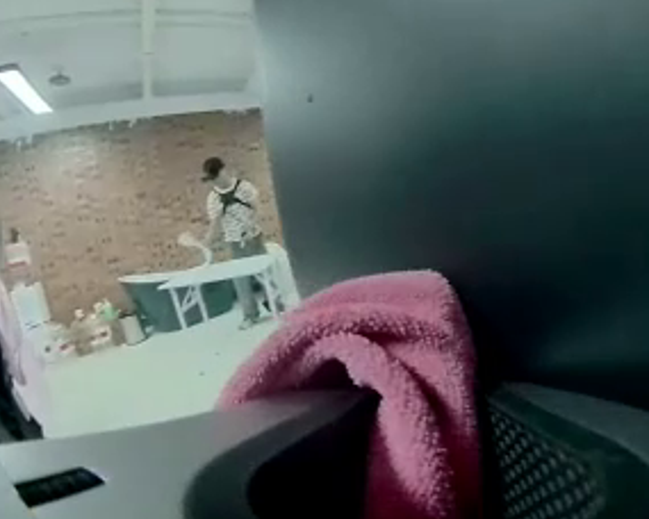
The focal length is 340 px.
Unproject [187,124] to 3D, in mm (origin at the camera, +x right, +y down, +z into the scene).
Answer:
(-1811, -1651, 4297)

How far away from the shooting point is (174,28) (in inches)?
105.72

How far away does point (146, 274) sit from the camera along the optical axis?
4468 mm

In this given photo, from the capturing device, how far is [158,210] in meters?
4.392

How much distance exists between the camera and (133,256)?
14.321 feet

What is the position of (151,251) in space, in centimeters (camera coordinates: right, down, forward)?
(-219.8, -6.1, 445.1)

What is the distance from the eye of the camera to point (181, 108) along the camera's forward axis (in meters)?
4.109

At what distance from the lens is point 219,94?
422.9 centimetres

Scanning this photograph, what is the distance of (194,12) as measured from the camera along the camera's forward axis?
2.528 m

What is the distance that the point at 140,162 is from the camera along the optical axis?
4169 millimetres

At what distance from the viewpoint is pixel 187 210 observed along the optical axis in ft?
14.935

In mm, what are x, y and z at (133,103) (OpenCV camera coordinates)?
(-2372, -1733, 3862)
